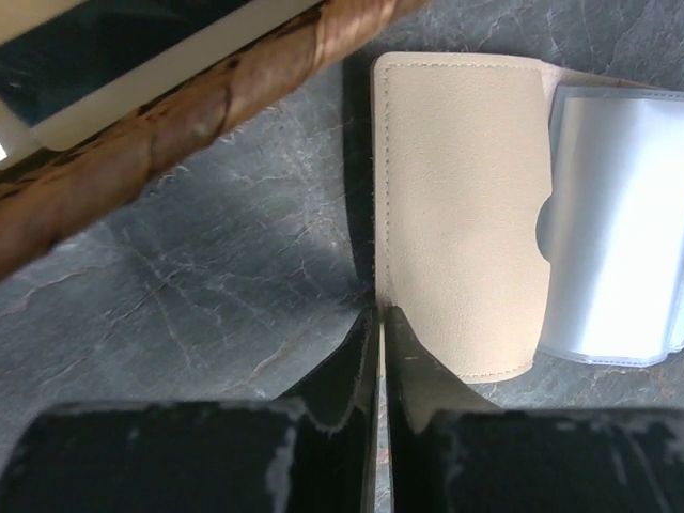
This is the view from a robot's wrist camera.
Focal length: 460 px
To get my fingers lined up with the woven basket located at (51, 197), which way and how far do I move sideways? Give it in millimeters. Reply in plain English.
The arm's lateral step to align the jaws with the woven basket located at (51, 197) is 27 mm left.
